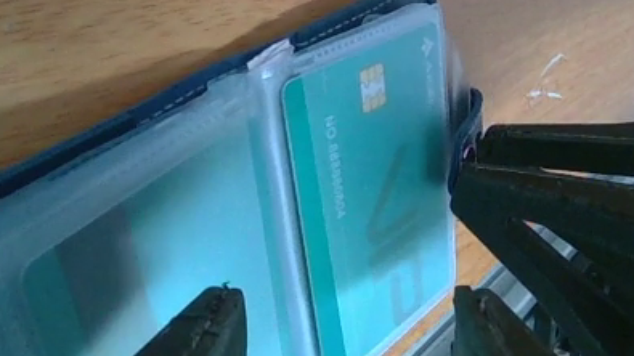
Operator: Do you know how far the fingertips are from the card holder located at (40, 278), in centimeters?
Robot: Approx. 4.7 cm.
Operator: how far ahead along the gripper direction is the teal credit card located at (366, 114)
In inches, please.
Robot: Approx. 2.5 in.
